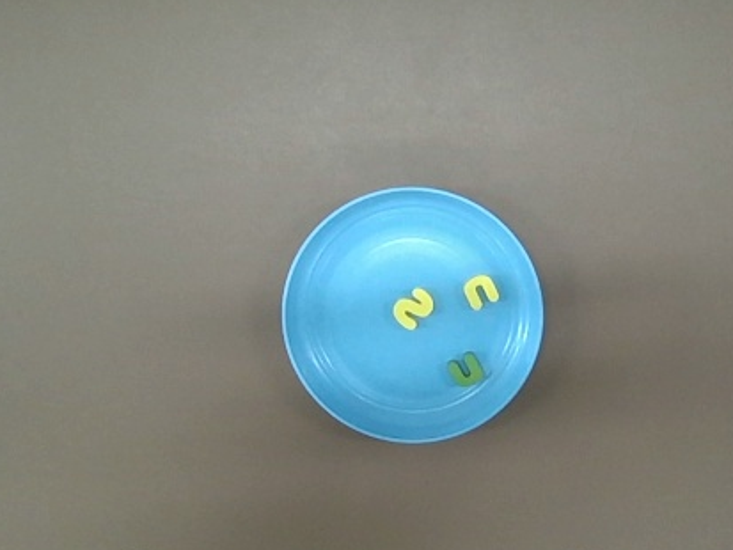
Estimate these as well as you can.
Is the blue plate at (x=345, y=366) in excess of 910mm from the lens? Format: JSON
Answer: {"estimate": false}
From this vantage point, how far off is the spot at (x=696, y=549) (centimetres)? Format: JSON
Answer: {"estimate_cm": 55.1}
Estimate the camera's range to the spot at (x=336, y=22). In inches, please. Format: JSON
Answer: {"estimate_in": 20.4}
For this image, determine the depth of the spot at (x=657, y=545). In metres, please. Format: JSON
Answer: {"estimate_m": 0.553}
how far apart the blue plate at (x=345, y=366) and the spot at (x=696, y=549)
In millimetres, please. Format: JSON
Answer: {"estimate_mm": 335}
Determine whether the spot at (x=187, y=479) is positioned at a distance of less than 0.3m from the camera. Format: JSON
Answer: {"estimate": false}
